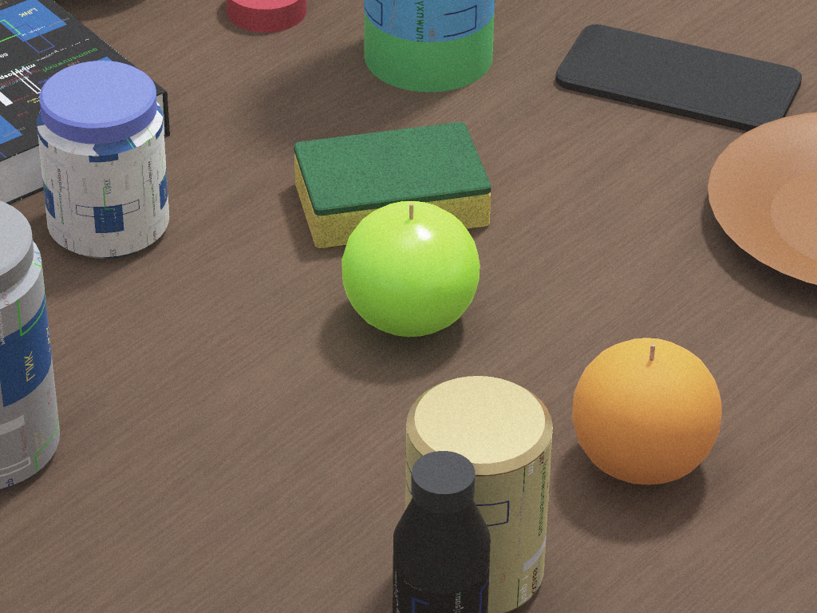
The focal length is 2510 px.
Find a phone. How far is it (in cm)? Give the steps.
Position in the image: (678, 77)
Edge pixels: (567, 53), (791, 103)
Apparent span = √((791 − 567)² + (103 − 53)²) = 230 px
Physical span ≈ 15.6 cm
Distance from the camera = focal length × physical span / apparent span = 2510 × 15.6 / 230 = 170.2 cm
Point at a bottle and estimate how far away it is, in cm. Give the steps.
Position in the image: (441, 541)
Edge pixels: (394, 531), (488, 531)
Apparent span = 488 − 394 = 94 px
Physical span ≈ 4.5 cm
Distance from the camera = focal length × physical span / apparent span = 2510 × 4.5 / 94 = 120.2 cm
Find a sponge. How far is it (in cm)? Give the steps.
Position in the image: (389, 176)
Edge pixels: (299, 196), (485, 172)
Apparent span = √((485 − 299)² + (196 − 172)²) = 188 px
Physical span ≈ 11.7 cm
Distance from the camera = focal length × physical span / apparent span = 2510 × 11.7 / 188 = 156.2 cm
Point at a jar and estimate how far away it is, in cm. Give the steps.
Position in the image: (103, 160)
Edge pixels: (93, 62), (113, 257)
Apparent span = √((113 − 93)² + (257 − 62)²) = 196 px
Physical span ≈ 11.9 cm
Distance from the camera = focal length × physical span / apparent span = 2510 × 11.9 / 196 = 152.4 cm
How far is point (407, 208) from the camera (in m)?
1.46
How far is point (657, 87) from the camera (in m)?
1.68
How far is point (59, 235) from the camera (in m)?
1.54
